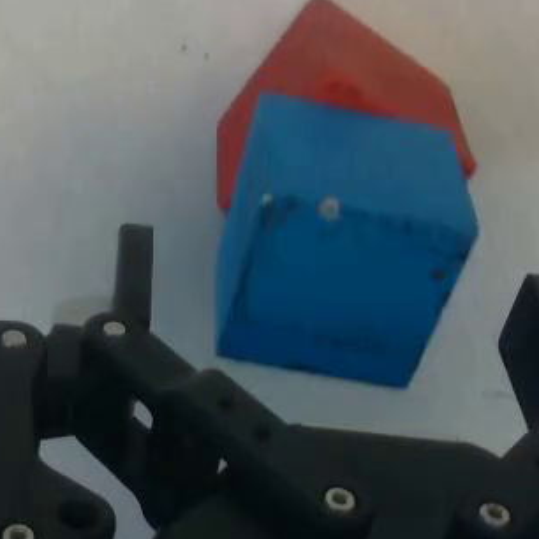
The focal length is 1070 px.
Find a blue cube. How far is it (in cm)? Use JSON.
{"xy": [349, 236], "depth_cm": 23.4}
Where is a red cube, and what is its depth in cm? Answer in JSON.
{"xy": [330, 60], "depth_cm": 26.6}
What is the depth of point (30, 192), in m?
0.342
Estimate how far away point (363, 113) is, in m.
0.264
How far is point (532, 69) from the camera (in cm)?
31.3
